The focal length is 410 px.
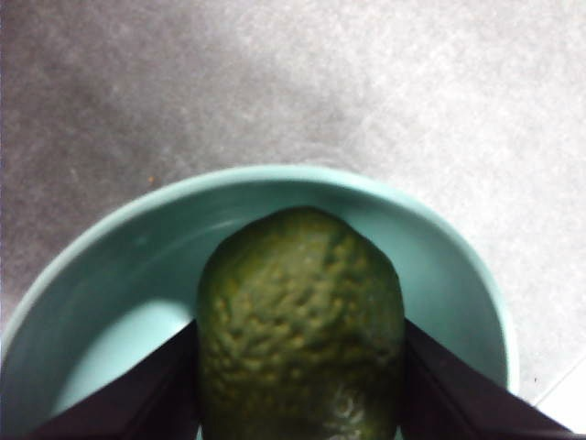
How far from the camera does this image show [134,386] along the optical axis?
3.20 inches

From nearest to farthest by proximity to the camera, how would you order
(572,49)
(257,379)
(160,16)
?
(257,379) < (160,16) < (572,49)

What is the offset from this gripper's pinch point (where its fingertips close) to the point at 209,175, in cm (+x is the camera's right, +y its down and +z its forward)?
(-3.1, -4.4, 1.3)

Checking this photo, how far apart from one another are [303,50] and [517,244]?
113 millimetres

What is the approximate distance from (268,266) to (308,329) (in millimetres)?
15

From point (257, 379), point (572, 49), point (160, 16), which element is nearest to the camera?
point (257, 379)

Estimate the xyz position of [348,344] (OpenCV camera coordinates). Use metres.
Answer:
(0.009, 0.023, 0.077)

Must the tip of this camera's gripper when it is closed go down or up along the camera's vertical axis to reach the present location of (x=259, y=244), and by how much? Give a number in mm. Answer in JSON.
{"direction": "up", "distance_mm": 25}

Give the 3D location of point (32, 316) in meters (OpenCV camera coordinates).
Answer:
(-0.087, 0.031, 0.135)

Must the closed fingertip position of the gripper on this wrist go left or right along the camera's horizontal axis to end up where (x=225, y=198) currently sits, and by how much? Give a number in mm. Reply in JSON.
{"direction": "left", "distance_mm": 25}

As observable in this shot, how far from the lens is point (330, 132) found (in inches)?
5.71

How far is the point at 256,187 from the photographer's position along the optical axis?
137mm

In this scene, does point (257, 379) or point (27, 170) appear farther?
point (27, 170)

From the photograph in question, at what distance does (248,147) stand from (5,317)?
0.325ft

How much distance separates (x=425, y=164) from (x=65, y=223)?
12.6 centimetres

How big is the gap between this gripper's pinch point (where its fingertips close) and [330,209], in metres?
0.042

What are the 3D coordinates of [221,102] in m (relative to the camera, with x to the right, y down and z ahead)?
(-0.026, -0.039, 0.137)

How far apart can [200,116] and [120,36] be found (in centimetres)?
3.3

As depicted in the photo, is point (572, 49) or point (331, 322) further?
point (572, 49)

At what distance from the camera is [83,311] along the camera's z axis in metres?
0.134

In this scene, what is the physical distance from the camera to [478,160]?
0.517 ft

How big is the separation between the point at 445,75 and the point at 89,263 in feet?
0.444

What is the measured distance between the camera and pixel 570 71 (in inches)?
6.19

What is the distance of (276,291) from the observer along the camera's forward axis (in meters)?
0.079

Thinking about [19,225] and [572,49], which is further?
[572,49]

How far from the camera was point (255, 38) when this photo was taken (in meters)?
0.135

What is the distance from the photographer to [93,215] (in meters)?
0.137
